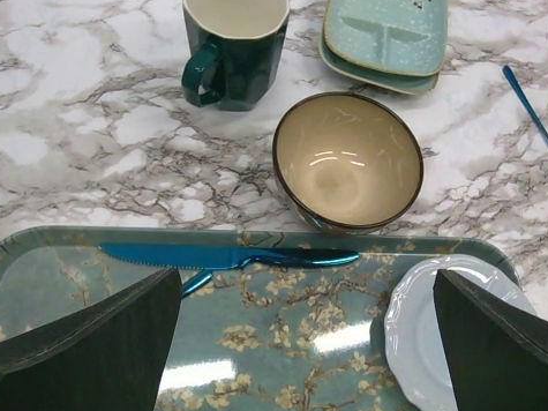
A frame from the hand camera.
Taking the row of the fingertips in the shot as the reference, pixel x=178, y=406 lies below it.
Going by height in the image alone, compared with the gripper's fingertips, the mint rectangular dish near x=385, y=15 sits higher.
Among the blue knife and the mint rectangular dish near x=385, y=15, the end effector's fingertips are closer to the blue knife.
